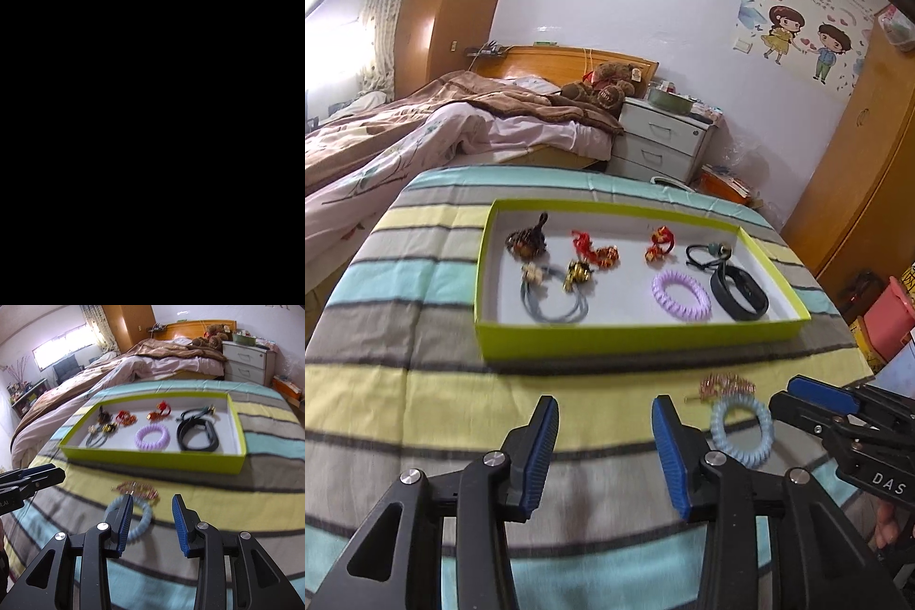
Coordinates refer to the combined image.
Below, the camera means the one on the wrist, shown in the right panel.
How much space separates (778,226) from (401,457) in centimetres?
190.5

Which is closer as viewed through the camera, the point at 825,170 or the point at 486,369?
the point at 486,369

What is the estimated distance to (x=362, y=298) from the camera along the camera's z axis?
0.16 m

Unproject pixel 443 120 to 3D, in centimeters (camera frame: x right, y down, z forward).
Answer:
(-38.6, -44.6, 49.7)

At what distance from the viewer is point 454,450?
11.9 cm

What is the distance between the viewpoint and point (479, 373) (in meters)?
0.15

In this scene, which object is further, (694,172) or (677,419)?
(694,172)

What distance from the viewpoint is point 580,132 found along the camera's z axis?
0.99 meters

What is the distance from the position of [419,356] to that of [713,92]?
1.77 m

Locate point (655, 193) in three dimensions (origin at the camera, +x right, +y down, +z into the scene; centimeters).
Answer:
(6.8, -16.7, 40.3)

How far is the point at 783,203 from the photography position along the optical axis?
1429 mm

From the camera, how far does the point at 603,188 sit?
0.37 metres

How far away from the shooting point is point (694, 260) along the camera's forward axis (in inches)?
11.25

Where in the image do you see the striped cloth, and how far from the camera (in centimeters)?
(399, 376), 13.2 centimeters

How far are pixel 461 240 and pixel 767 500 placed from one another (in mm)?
274

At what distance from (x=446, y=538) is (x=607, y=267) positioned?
225 mm

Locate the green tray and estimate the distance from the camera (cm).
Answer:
[634, 335], 17.2 cm

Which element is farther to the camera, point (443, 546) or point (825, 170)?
point (825, 170)

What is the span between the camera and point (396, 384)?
0.13 meters
